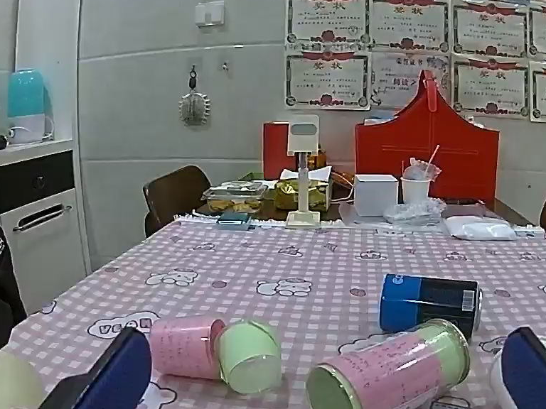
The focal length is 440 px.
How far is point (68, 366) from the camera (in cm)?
38.6
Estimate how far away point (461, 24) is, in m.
1.308
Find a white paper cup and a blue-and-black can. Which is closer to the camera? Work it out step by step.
White paper cup: pixel (415, 189), depth ~ 104.3 cm
Blue-and-black can: pixel (411, 298), depth ~ 47.2 cm
Compare the depths: 47.2 < 104.3
Answer: blue-and-black can
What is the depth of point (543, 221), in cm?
110.7
